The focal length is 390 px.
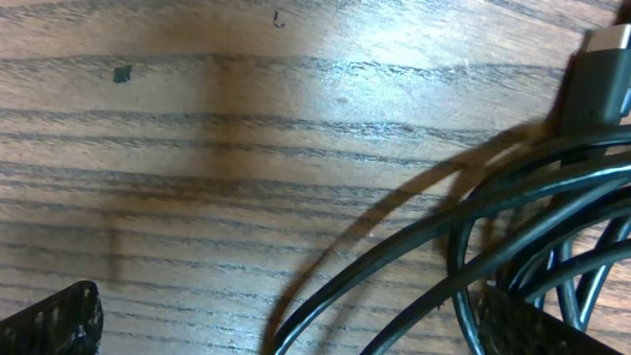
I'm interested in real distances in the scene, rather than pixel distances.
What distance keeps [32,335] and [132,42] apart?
0.07 meters

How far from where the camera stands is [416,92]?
10.4cm

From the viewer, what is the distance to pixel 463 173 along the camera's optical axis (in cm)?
10.9

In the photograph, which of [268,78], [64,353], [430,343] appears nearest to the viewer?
[64,353]

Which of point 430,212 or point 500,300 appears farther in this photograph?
point 430,212

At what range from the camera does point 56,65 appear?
9.3 cm

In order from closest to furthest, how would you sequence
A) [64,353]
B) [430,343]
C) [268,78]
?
[64,353], [268,78], [430,343]

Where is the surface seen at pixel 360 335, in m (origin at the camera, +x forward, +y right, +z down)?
(0.116, 0.013, 0.046)

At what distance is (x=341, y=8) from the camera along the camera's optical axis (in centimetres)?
9.7

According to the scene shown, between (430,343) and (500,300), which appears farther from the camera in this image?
(430,343)

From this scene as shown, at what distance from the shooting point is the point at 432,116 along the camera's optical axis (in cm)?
10.5

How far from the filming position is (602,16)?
0.343 ft

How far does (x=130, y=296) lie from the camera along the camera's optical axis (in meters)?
0.11

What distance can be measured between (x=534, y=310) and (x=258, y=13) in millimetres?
91

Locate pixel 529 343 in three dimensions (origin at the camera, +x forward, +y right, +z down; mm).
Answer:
(79, 42, 33)

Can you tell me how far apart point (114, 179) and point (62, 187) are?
14 millimetres

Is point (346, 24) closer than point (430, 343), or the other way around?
point (346, 24)

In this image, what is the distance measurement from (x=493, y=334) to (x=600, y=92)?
0.07 m

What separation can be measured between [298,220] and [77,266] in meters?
0.06

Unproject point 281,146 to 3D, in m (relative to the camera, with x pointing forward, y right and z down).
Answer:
(0.103, -0.009, -0.008)

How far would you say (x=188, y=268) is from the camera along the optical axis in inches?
4.21

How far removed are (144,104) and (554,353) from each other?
103mm

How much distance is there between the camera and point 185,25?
0.310ft
